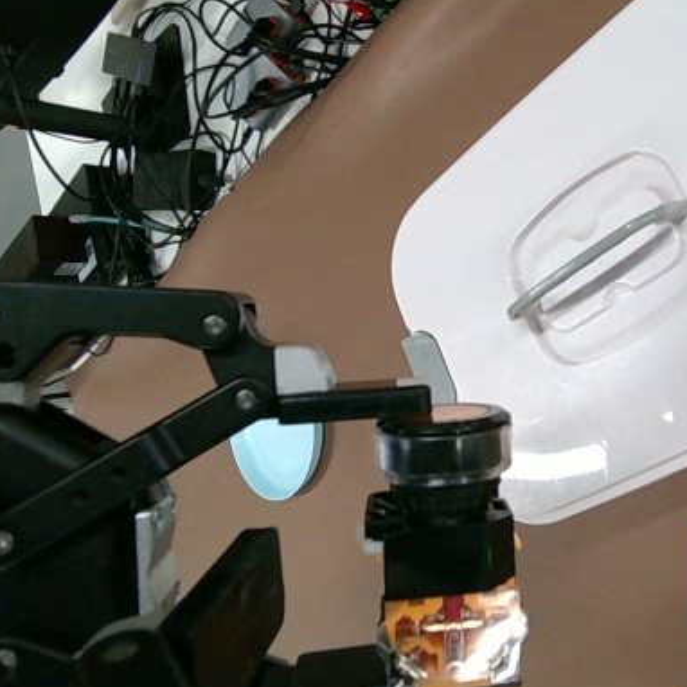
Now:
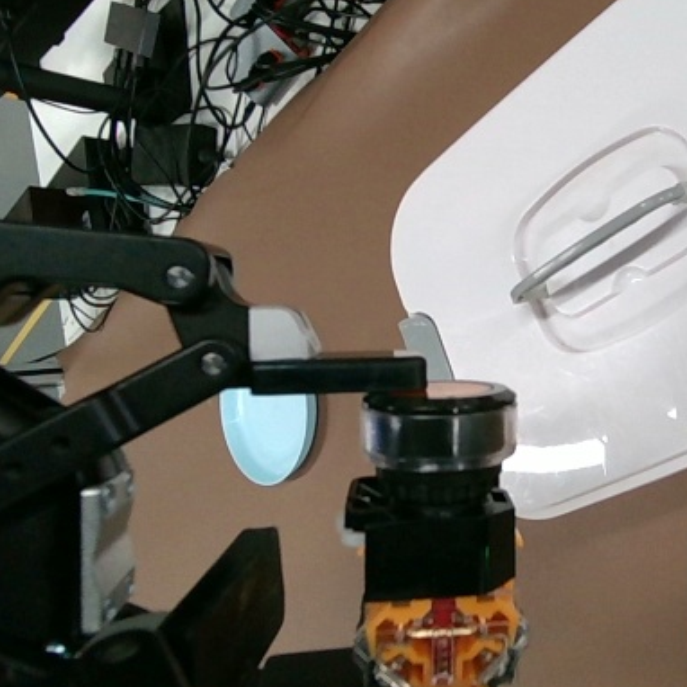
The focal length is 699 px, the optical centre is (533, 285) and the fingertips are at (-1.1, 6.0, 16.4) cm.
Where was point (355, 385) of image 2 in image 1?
[368, 412]
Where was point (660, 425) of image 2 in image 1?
[655, 429]
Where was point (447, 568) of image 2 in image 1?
[455, 569]
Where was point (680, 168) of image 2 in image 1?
[662, 189]
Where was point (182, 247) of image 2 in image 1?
[215, 298]
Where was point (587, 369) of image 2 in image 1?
[582, 380]
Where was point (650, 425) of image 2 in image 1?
[645, 430]
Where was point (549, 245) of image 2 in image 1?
[542, 264]
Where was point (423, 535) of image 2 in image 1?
[433, 541]
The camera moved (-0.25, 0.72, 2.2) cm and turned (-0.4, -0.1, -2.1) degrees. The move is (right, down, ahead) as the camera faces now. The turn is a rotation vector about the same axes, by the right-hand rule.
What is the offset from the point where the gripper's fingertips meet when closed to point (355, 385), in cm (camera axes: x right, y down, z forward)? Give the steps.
Same point in image 1: (368, 412)
Lens distortion: small
Corrected for the turn = (368, 412) rotated by (0.4, 0.1, 2.1) degrees = (365, 401)
Shift in y = 401 - 385 = 16 px
Pixels from centre = 401 - 285 = 116 px
Depth = (focal length * move down - pixels from centre * move ahead) / shift = (699 * 0.72 - 116 * 2.2) / 16 = (503.28 - 255.2) / 16 = 248.08 / 16 = 15.5 cm
Right of the camera = (x - centre x) * depth / focal length = (355 - 533) * 15.5 / 699 = -3.9 cm
Down from the camera = (y - centre y) * depth / focal length = (385 - 285) * 15.5 / 699 = 2.2 cm
From the fingertips = (right, down, depth) - fingertips = (-3.9, 2.2, 15.5) - (-1.1, 6.0, 16.4) = (-2.8, -3.8, -0.9) cm
Between the fingers? no
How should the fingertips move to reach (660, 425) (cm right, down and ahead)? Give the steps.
Same point in image 1: (655, 429)
Lens distortion: small
Corrected for the turn = (655, 429) rotated by (0.4, 0.1, 2.1) degrees = (651, 428)
Shift in x = 651 - 660 = -9 px, too small to triangulate
Estimated depth ~ 35.7 cm
Right of the camera = (x - centre x) * depth / focal length = (660 - 533) * 35.7 / 699 = 6.5 cm
Down from the camera = (y - centre y) * depth / focal length = (425 - 285) * 35.7 / 699 = 7.2 cm
From the fingertips = (right, down, depth) - fingertips = (6.5, 7.2, 35.7) - (-1.1, 6.0, 16.4) = (7.6, 1.2, 19.3) cm
Between the fingers? no
